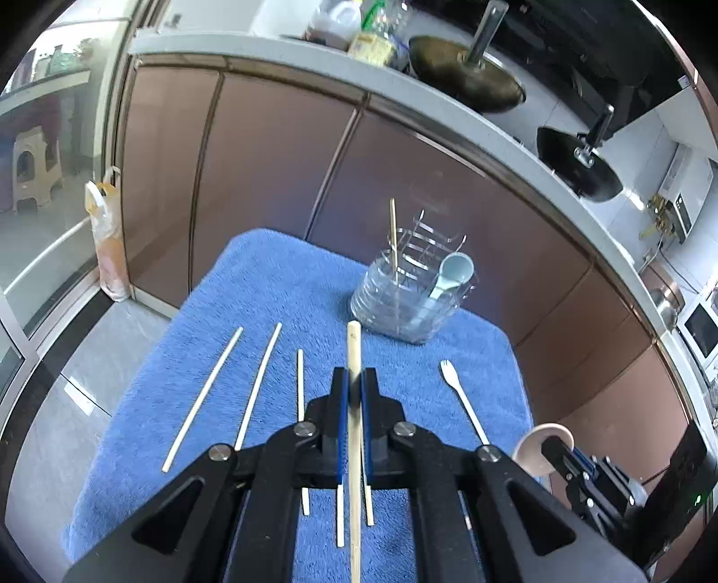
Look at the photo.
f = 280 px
Q1. Give me the range from the camera to the spot at pixel x=247, y=158.
A1. 41.6cm

Q2. how much farther is the spot at pixel x=418, y=236 compared to the spot at pixel x=354, y=390
A2. 36.2cm

Q3. Which is nearest the camera out of the spot at pixel x=374, y=189 and the chopstick seen at x=354, y=354?
A3. the chopstick seen at x=354, y=354

Q4. For this image, determine the depth of the spot at pixel x=397, y=391.
A4. 34.7cm

Q5. Give an estimate of the distance between the chopstick seen at x=354, y=354 and the spot at pixel x=397, y=391.
A5. 24.8cm

